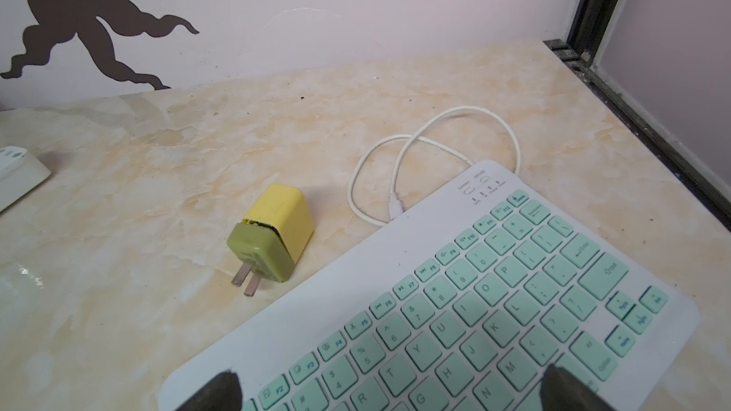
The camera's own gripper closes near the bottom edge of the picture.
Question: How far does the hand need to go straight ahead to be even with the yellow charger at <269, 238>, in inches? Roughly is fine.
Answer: 4 inches or so.

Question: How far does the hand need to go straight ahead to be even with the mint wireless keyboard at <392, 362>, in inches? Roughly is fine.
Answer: 2 inches or so.

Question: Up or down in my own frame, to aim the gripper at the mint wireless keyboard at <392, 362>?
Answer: Move down.

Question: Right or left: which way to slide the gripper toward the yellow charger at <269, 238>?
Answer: Left, I think.

